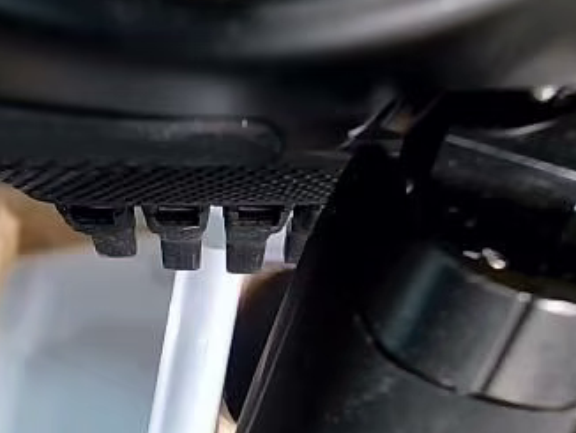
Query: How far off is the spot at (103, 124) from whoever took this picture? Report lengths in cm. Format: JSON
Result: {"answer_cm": 6.3}
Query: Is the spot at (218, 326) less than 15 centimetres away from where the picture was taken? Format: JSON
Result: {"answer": false}
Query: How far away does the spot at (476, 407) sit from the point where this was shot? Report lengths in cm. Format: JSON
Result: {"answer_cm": 6.6}
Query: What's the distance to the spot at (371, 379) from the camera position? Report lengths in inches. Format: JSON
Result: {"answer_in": 2.7}
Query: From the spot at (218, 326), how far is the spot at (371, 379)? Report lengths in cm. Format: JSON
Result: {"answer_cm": 20.9}
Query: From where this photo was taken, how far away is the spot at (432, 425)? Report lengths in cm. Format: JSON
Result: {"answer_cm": 6.8}
